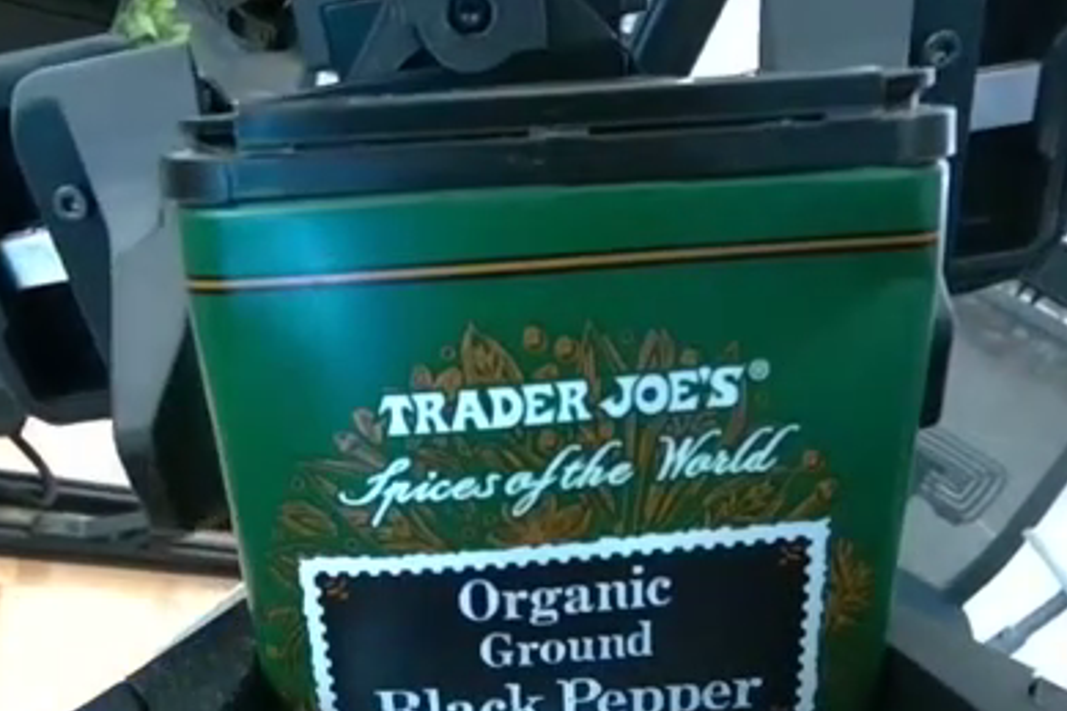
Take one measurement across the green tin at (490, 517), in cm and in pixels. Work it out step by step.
Real size ≈ 5.3 cm
Opposite edges: (236, 529), (904, 499)
Size in the image = √((904 − 236)² + (529 − 499)²) = 669 px
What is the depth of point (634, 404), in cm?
6.6
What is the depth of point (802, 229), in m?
0.062
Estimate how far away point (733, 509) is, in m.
0.069
